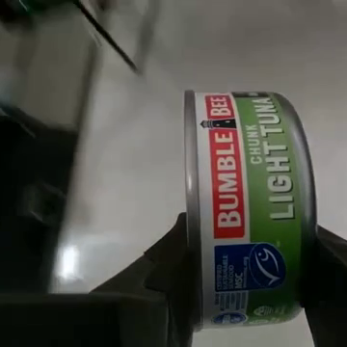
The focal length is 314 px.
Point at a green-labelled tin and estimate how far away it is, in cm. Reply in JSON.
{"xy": [252, 208], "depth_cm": 7.8}
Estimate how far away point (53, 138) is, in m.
0.50
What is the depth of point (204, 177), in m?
0.08
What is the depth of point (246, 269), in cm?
7.9
